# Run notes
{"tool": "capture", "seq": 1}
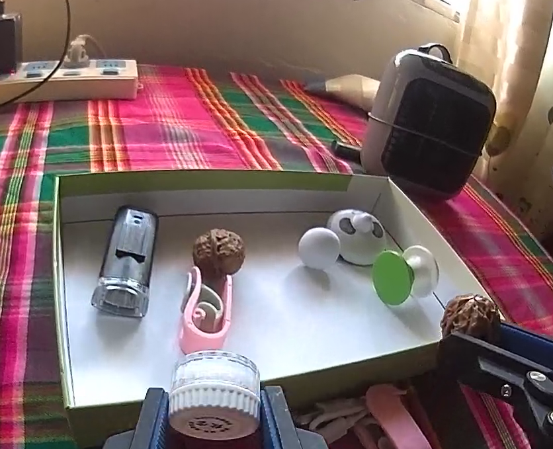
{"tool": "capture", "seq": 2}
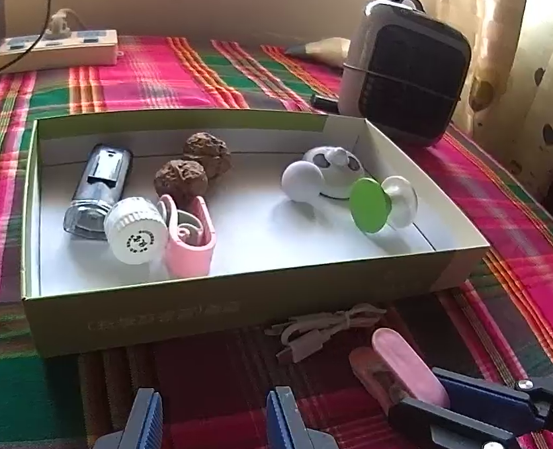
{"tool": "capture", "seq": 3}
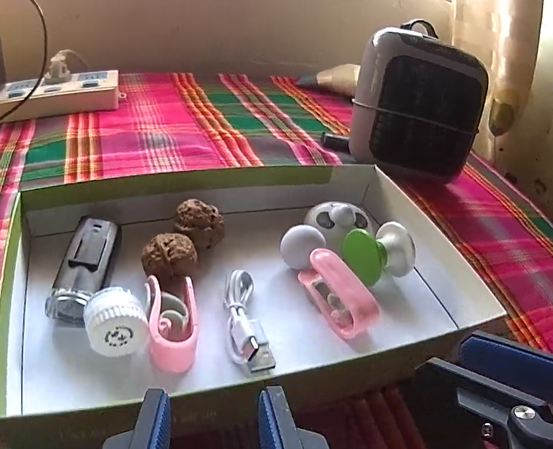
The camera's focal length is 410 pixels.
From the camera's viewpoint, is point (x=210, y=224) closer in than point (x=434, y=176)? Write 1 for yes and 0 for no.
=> 1
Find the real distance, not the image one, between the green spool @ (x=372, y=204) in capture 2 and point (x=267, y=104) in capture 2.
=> 7.0 inches
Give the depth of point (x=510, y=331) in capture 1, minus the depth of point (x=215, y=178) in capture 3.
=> -3.3 inches
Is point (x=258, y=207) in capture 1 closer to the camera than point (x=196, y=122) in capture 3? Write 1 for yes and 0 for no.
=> 1
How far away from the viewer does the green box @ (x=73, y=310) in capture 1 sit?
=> 6.9 inches
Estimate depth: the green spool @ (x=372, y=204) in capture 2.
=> 9.5 inches
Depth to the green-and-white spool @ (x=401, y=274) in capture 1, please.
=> 9.2 inches
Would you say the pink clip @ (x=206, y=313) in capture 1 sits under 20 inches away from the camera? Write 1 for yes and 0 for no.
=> 1
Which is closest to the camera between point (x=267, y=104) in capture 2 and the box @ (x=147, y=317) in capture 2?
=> the box @ (x=147, y=317) in capture 2
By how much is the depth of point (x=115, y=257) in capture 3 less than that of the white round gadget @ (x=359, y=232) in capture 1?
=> 2.3 inches
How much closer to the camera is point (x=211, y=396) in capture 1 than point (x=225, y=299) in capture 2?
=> 1.9 inches
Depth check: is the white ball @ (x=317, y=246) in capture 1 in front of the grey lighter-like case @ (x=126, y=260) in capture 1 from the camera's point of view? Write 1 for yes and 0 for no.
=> 0
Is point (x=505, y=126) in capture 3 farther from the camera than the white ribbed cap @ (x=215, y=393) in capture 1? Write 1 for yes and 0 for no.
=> 1
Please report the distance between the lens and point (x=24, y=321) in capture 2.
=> 5.6 inches
